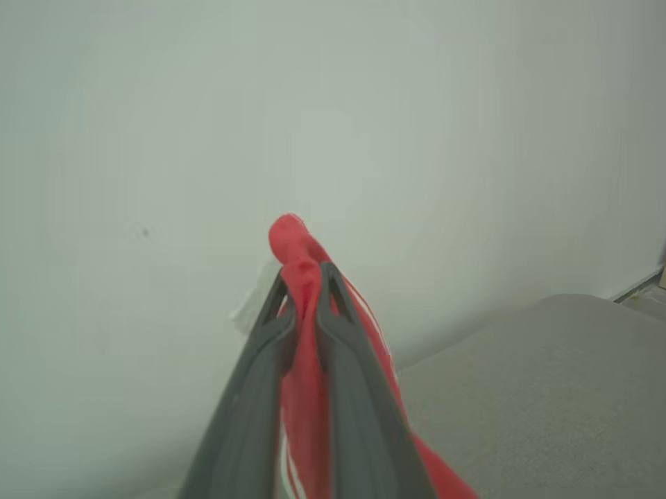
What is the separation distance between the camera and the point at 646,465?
0.33 m

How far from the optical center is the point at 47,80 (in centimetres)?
28.8

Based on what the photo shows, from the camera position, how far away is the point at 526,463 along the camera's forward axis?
34.0cm

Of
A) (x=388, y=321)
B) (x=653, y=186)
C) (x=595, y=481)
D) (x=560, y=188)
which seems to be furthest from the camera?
(x=653, y=186)

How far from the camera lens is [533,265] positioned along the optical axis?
74.3 centimetres

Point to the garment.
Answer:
(301, 333)

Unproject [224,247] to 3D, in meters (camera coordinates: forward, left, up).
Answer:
(0.412, 0.135, 0.003)

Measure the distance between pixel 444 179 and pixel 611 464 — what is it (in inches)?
15.98

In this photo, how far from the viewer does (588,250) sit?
83.5 cm

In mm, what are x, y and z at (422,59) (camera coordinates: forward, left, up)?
(477, -122, 259)

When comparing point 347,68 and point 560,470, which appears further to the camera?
point 347,68

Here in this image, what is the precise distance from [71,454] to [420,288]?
572 mm

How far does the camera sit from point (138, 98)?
328 mm

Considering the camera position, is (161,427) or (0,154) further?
(161,427)

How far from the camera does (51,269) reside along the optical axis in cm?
32.7

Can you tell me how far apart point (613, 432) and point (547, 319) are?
220 millimetres

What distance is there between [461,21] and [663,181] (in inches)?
32.48

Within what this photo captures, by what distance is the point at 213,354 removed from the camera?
44.5 centimetres
